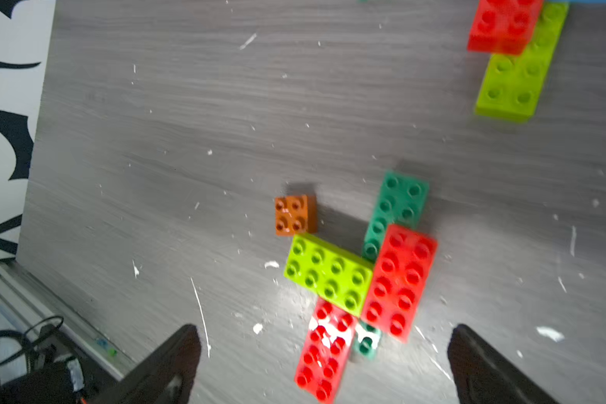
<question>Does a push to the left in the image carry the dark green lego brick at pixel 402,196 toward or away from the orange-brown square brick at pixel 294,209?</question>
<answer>toward</answer>
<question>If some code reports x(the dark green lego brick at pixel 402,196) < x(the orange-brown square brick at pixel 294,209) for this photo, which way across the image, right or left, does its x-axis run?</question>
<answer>left</answer>
